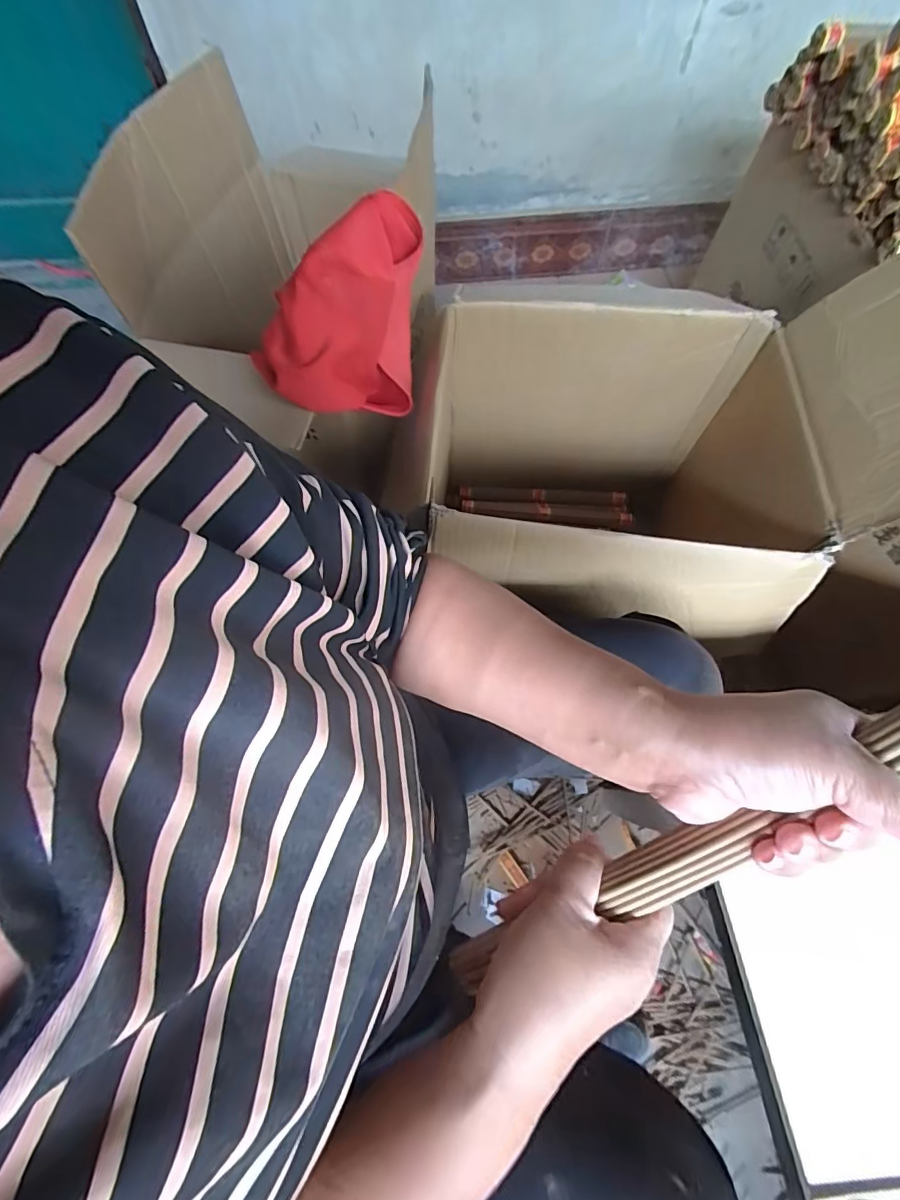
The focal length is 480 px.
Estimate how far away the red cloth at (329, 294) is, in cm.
53.8
